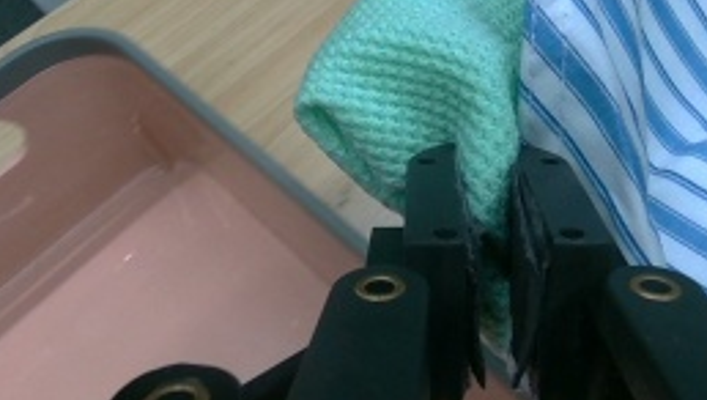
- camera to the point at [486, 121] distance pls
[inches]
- About 3.7 inches.
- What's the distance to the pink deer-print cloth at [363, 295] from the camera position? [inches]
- Pink deer-print cloth not found.
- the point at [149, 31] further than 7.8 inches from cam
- Yes.
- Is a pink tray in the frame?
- Yes.
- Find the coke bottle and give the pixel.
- Coke bottle not found.
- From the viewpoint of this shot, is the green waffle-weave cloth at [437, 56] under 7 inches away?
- Yes.
